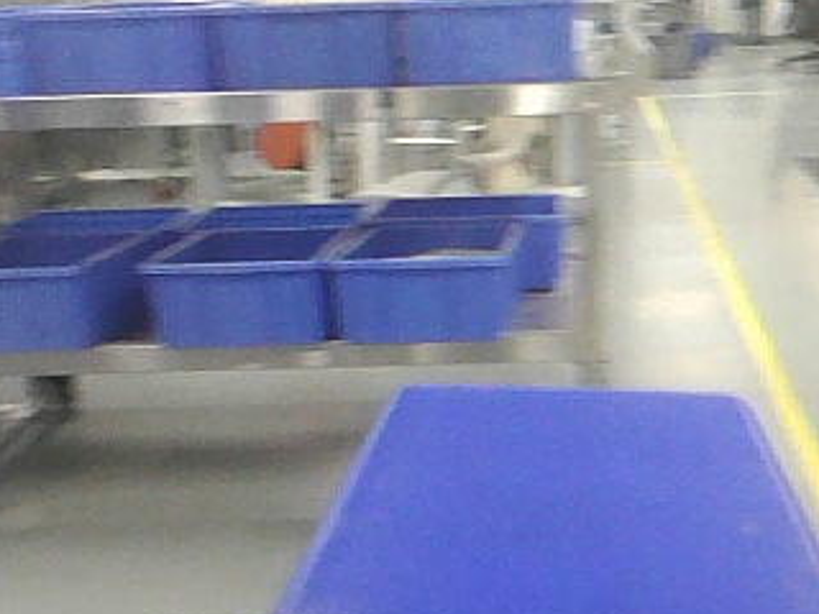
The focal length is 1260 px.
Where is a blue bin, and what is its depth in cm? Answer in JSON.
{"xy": [231, 287], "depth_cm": 235.2}
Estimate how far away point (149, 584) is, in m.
2.300
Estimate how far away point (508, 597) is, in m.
0.090
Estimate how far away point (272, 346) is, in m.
2.394
